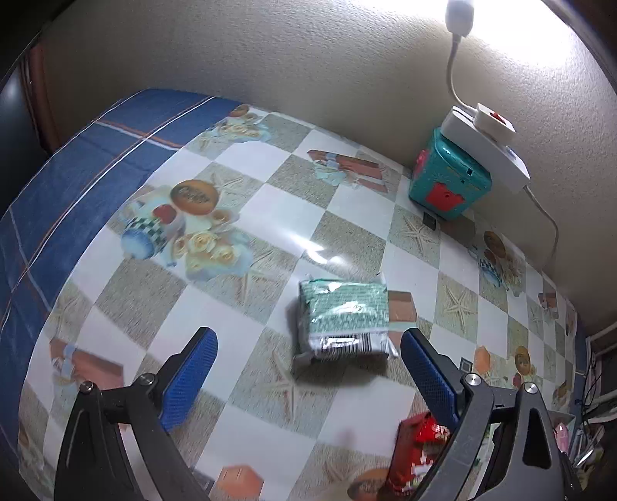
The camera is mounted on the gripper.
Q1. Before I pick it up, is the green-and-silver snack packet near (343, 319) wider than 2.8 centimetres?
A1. yes

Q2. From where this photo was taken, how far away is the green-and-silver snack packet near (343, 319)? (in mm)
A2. 146 millimetres

